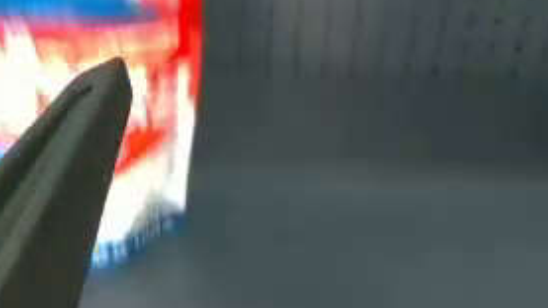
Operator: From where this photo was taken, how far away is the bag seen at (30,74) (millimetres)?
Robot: 316 millimetres.
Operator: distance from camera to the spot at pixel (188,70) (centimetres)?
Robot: 32.5 centimetres.
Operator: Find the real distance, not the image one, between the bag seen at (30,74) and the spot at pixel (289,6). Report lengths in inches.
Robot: 11.6 inches.
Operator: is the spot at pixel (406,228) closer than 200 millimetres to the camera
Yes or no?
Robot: No.
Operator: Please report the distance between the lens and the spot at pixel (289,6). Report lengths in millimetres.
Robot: 566 millimetres.
